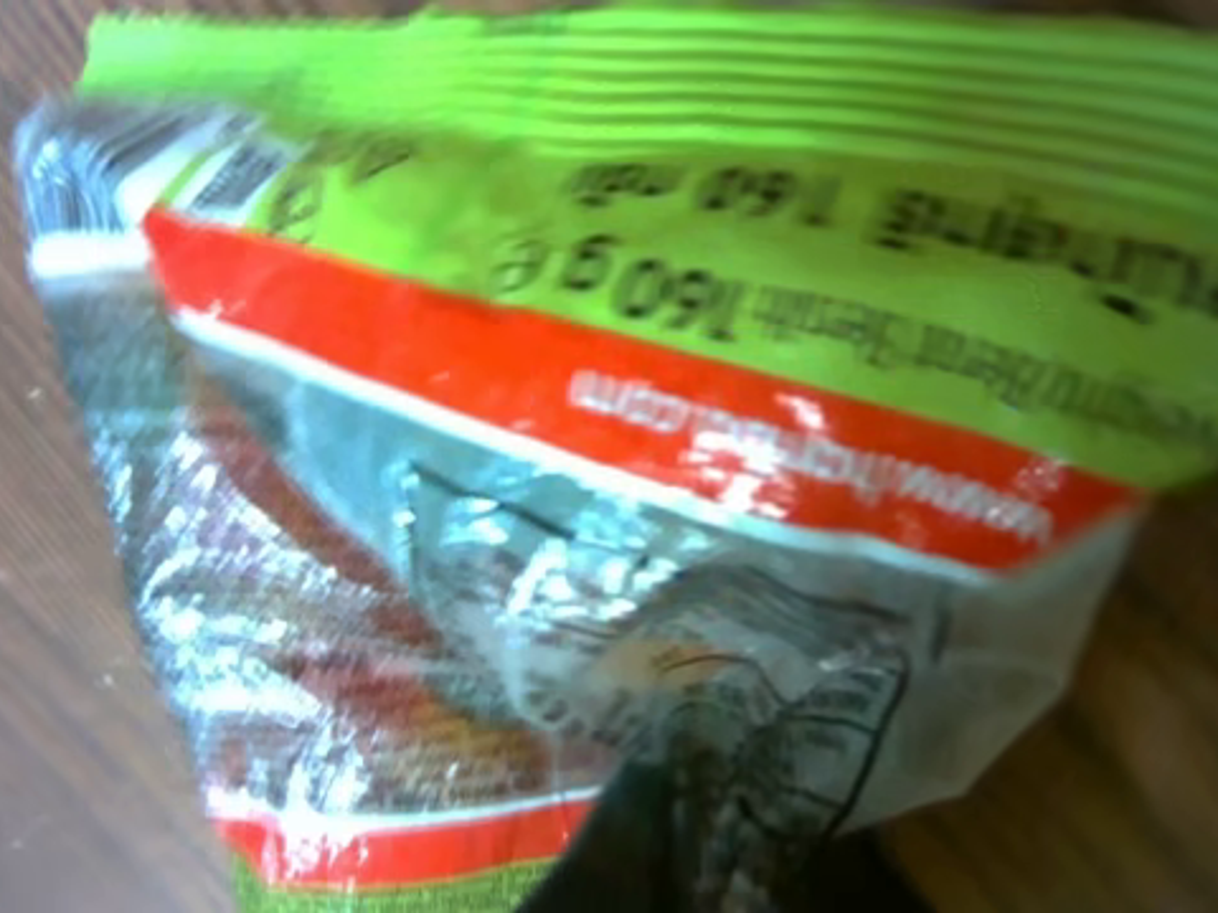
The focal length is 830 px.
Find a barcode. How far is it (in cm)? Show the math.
Position in the image: (257, 161)
Endpoints: (210, 209), (274, 145)
Size in pixels = sqrt((274 - 210)^2 + (209 - 145)^2) = 91 px
Real size: about 1.1 cm
Depth = focal length * real size / size in pixels = 830 * 1.1 / 91 = 10.0 cm
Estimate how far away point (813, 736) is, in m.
0.086
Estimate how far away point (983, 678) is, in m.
0.086
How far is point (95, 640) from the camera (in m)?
0.163
